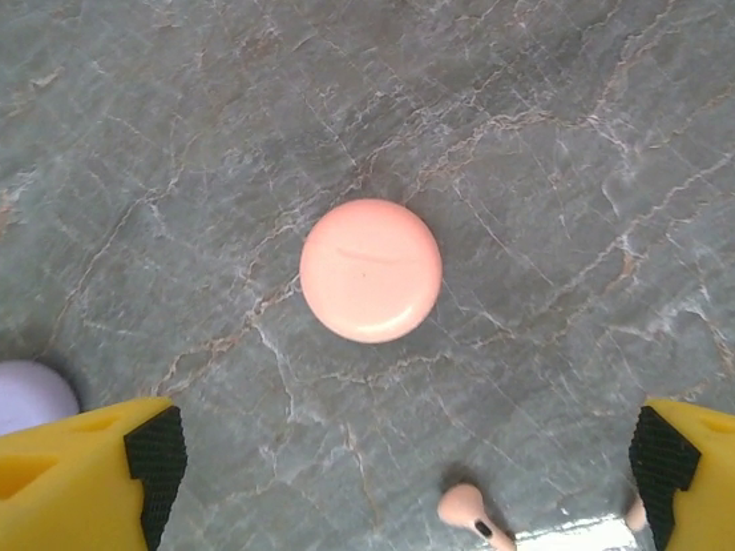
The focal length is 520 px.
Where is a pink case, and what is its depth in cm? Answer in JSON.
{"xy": [371, 270], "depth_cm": 17.2}
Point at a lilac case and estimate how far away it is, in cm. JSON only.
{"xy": [20, 398], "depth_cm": 19.0}
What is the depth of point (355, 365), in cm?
19.5
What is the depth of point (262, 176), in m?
0.198
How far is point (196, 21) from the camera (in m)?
0.200
